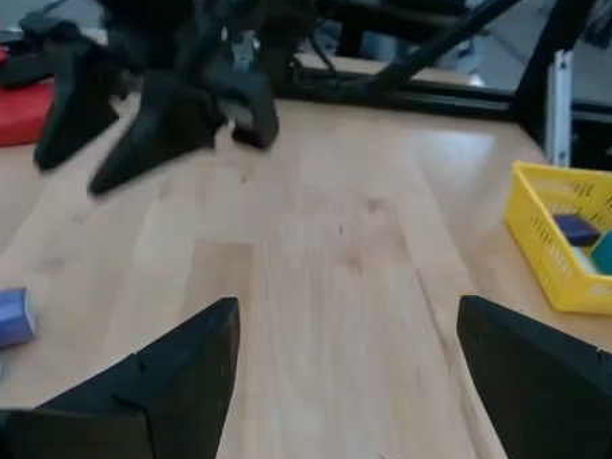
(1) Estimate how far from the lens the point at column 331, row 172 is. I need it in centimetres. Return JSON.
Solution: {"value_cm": 47.2}
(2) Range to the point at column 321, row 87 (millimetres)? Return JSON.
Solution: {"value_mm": 582}
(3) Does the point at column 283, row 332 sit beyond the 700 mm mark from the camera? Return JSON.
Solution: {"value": false}
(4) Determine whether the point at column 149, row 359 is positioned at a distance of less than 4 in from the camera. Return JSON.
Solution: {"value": true}
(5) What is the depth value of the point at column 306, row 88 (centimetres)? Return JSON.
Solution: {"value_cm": 58.0}
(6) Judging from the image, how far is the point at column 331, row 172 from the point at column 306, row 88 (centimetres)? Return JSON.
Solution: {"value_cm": 16.7}
